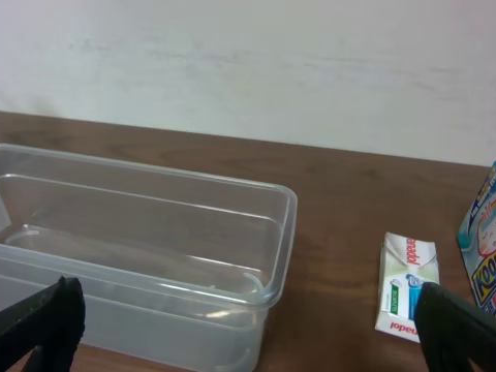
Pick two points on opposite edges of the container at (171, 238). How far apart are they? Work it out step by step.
Real size ≈ 15.8 cm
Edges: (85, 343), (114, 160)
Apparent size = sqrt((114 - 85)^2 + (343 - 160)^2) = 185 px
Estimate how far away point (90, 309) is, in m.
0.230
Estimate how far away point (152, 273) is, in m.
0.330
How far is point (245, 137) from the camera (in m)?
0.635
